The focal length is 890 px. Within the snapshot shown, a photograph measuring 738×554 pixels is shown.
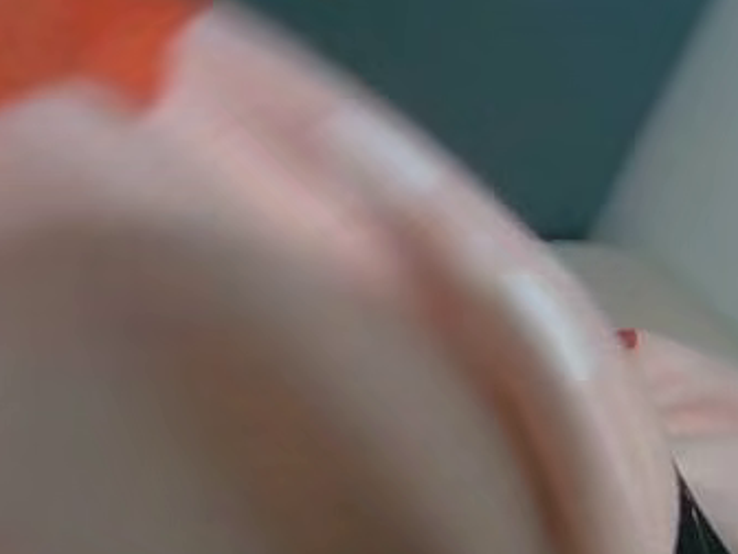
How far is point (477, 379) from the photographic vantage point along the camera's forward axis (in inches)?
2.43

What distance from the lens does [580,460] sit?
0.060 m

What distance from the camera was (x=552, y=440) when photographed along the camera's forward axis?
61 mm

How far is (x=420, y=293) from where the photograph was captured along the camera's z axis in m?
0.064

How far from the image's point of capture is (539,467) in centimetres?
6.1

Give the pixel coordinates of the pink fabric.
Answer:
(187,480)

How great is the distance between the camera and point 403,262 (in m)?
0.065

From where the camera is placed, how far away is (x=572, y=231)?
2.616 feet
